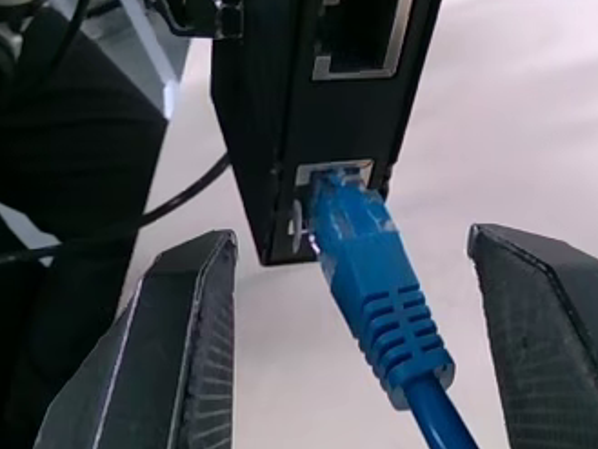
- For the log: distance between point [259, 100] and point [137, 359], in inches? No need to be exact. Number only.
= 3
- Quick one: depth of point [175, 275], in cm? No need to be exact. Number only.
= 8
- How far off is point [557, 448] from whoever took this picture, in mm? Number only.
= 72
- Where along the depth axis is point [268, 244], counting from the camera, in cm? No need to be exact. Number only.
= 13
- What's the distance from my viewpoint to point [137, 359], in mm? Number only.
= 67
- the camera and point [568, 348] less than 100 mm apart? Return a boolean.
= true
